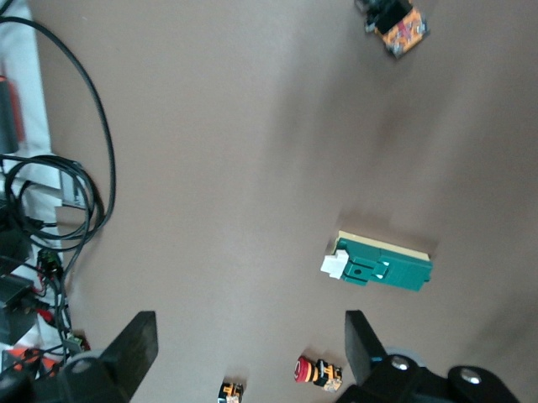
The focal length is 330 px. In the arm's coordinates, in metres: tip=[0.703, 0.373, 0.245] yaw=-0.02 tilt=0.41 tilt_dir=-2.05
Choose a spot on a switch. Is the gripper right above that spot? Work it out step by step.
Switch: at (377, 267)
Spot straight below the gripper: (299, 156)
Gap right in the image ≈ 0.105 m
Gap up in the image ≈ -0.129 m
Image right, in the arm's axes = (cos(yaw), sin(yaw)) = (cos(-0.02), sin(-0.02)) = (1.000, -0.020)
Image up, in the arm's axes = (-sin(yaw), cos(yaw)) = (0.020, 1.000)
Move = gap right * image right + gap up * image up = 0.105 * (1.000, -0.020) + (-0.129) * (0.020, 1.000) = (0.102, -0.131) m
New position = tip + move = (0.703, 0.373) + (0.102, -0.131) = (0.805, 0.242) m
Distance to move = sqrt(0.102^2 + (-0.131)^2) = 0.166 m
Lined up (within 0.02 m)? 0.166 >= 0.02, so no
